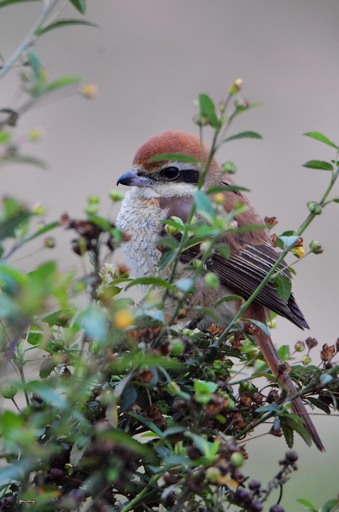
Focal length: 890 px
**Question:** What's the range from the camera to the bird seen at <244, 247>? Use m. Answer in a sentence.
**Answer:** I'd estimate 0.408 meters.

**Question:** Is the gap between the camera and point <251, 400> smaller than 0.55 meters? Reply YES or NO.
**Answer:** YES

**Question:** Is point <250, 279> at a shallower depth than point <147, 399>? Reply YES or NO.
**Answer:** NO

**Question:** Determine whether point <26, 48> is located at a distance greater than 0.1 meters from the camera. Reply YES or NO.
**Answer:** YES

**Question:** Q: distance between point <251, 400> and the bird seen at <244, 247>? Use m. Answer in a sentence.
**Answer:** I'd say 0.146 meters.

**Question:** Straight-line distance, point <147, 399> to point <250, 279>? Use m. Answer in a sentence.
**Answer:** That's roughly 0.155 meters.

